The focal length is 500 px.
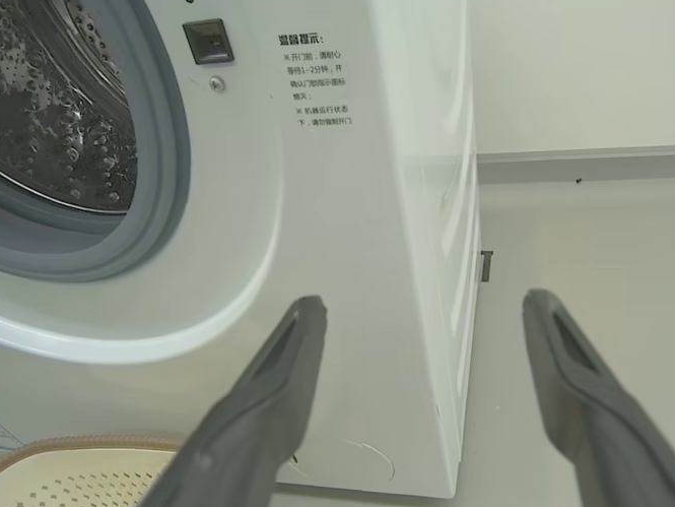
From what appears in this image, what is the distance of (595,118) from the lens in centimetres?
80.7

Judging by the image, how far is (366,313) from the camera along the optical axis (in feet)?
1.125

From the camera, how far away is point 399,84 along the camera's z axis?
0.252m

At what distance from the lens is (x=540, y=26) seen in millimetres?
741

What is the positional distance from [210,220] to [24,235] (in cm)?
20.0

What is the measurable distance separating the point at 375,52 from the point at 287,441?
0.633 ft

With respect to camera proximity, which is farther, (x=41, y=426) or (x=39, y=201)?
(x=41, y=426)

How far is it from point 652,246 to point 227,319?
26.72 inches

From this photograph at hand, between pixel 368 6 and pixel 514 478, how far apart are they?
0.487 m

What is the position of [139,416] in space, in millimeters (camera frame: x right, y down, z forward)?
(-187, 156, 521)

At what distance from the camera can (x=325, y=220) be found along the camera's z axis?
0.989 ft

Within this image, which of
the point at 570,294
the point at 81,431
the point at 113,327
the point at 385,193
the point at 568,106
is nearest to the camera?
the point at 385,193

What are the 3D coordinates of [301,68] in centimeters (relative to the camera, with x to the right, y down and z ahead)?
(-1.7, -8.9, 24.6)

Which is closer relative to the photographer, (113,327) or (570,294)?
(113,327)

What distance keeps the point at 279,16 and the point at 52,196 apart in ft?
1.197

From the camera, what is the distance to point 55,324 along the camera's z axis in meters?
0.491

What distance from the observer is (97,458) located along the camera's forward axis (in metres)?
0.521

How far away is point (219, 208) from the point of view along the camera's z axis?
1.134 feet

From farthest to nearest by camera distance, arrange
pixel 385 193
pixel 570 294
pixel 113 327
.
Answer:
pixel 570 294 → pixel 113 327 → pixel 385 193

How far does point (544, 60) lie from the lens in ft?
2.528

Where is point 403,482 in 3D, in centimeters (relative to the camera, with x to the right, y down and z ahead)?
(6.3, 22.0, 48.4)

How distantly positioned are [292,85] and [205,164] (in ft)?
0.318

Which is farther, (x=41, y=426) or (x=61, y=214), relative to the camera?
(x=41, y=426)
